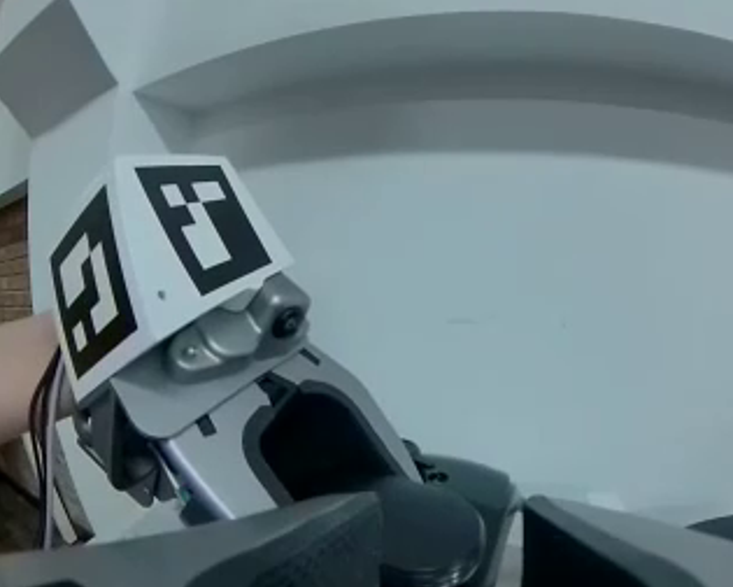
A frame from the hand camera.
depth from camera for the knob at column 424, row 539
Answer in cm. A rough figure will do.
11 centimetres
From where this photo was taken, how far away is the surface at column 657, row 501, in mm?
468 millimetres
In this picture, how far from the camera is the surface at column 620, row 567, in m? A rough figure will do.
0.05 metres
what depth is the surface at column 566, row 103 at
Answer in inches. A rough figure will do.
19 inches
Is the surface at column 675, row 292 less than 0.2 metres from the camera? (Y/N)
N
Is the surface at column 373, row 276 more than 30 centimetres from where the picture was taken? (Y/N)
Y
